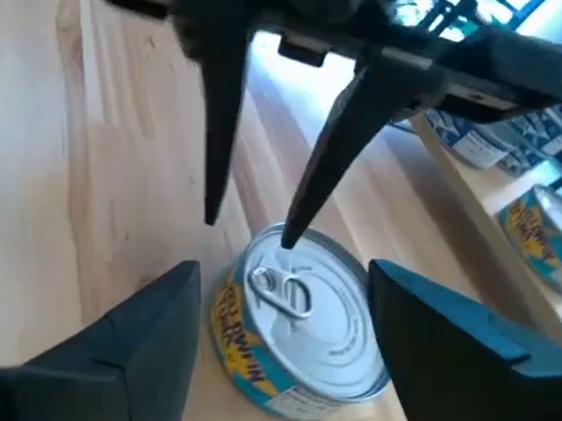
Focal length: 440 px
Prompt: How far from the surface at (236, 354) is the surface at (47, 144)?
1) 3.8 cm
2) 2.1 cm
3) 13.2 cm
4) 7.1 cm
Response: 3

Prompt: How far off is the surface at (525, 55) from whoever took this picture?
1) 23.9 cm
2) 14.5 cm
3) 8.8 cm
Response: 2

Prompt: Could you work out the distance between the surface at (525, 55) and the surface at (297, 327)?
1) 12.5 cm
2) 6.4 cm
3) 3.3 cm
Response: 1

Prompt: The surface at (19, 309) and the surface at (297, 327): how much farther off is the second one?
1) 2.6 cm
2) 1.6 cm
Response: 1

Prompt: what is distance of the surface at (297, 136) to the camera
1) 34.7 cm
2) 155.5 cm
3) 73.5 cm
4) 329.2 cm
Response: 1

